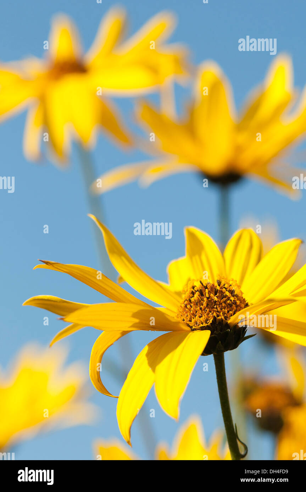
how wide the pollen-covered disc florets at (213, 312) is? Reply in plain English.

The pollen-covered disc florets at (213, 312): about 1.8 centimeters.

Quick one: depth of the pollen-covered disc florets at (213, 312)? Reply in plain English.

I'd estimate 21.7 centimeters.

